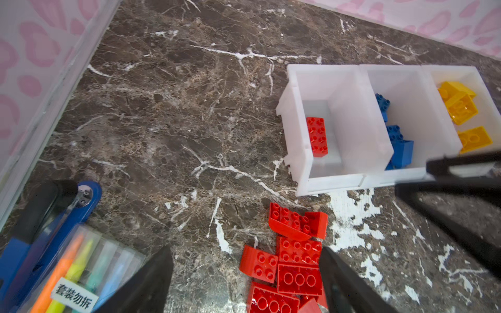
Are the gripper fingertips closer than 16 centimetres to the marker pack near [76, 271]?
no
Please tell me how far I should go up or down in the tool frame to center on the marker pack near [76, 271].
12.5 centimetres down
